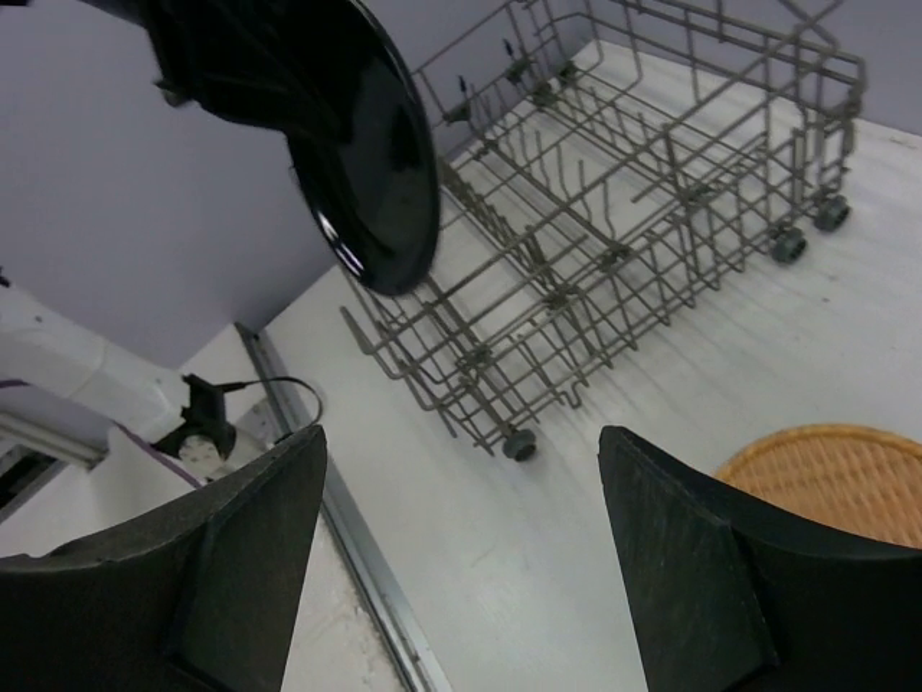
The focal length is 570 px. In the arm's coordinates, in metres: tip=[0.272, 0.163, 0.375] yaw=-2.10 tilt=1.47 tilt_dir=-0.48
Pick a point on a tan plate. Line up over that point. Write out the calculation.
Tan plate: at (850, 479)
Spot straight below the gripper: (676, 637)
Offset right in the image ≈ 0.139 m
Offset up in the image ≈ 0.074 m
Image right, in the arm's axes = (cos(yaw), sin(yaw)) = (cos(-2.10), sin(-2.10)) = (-0.505, -0.863)
Image up, in the arm's axes = (-sin(yaw), cos(yaw)) = (0.863, -0.505)
Move = offset right × image right + offset up × image up = 0.139 × (-0.505, -0.863) + 0.074 × (0.863, -0.505) = (-0.006, -0.157) m
Target = tip + move = (0.272, 0.163) + (-0.006, -0.157) = (0.266, 0.006) m
Length of the move = √((-0.006)² + (-0.157)²) = 0.157 m
Lined up to begin with (within 0.02 m)? 0.157 ≥ 0.02, so no
